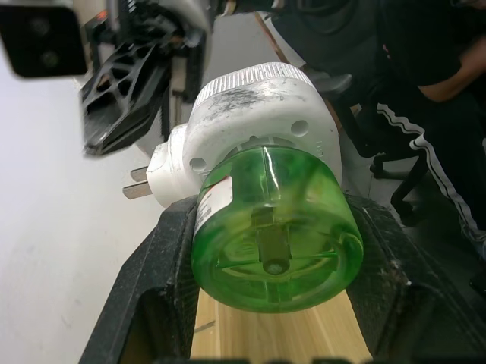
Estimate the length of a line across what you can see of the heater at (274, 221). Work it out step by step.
Physical size: about 7.7 cm
Endpoints: (207, 85), (316, 304)
Apparent size = sqrt((316 - 207)^2 + (304 - 85)^2) = 245 px
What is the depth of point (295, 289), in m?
0.08
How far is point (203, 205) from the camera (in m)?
0.07
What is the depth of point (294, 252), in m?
0.07
